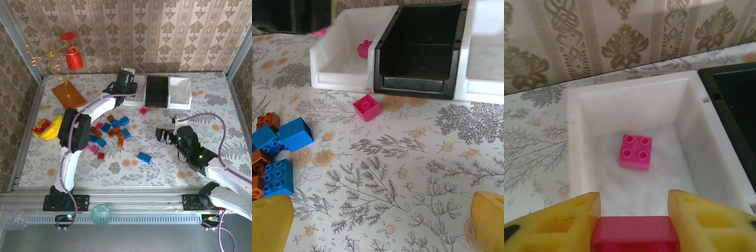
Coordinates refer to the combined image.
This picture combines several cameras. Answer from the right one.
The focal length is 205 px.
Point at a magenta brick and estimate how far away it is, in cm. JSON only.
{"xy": [635, 234], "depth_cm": 7.4}
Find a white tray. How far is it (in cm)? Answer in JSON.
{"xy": [579, 137], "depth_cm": 15.9}
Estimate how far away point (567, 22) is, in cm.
23.5
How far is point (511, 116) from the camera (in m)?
0.259
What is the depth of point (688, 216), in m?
0.068
